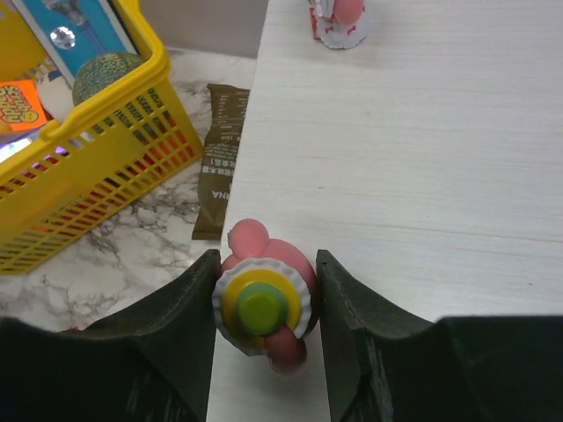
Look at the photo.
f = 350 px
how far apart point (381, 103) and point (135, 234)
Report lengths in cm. around 50.1cm
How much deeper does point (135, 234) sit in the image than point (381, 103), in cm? around 38.7cm
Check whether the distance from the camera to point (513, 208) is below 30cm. yep
